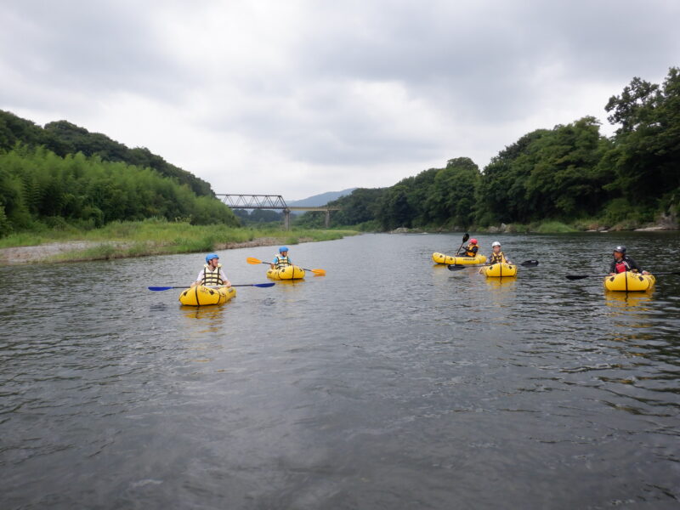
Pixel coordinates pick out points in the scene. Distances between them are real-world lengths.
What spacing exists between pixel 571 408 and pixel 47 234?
34.3 m

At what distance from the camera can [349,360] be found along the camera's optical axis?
7.37 m

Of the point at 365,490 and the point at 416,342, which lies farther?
the point at 416,342

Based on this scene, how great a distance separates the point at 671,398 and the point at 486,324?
4.19 meters

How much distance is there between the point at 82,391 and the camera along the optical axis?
6.31m

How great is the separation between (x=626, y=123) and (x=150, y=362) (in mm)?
70518

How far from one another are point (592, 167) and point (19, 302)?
212ft

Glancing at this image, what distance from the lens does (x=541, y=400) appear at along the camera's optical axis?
5.59 meters

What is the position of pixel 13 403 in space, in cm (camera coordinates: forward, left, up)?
(588, 434, -197)

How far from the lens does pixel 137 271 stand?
2084 centimetres

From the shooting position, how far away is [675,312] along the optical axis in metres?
10.0

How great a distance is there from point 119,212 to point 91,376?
3643 centimetres

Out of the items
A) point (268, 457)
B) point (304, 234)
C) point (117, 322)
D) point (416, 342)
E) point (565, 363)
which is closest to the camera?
point (268, 457)

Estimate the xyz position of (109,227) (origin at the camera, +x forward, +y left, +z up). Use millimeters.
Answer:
(34969, 18233, 2183)

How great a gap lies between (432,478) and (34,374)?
6359 millimetres

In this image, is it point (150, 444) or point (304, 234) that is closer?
point (150, 444)

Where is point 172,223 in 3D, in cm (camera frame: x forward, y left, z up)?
(4225, 1602, 304)

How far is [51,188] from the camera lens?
32781mm

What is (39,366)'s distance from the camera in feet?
24.1

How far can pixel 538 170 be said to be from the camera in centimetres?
6462

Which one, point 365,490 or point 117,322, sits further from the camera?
point 117,322

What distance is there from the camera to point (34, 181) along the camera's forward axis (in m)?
31.7

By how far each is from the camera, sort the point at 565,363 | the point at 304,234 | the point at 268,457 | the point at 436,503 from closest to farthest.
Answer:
the point at 436,503
the point at 268,457
the point at 565,363
the point at 304,234
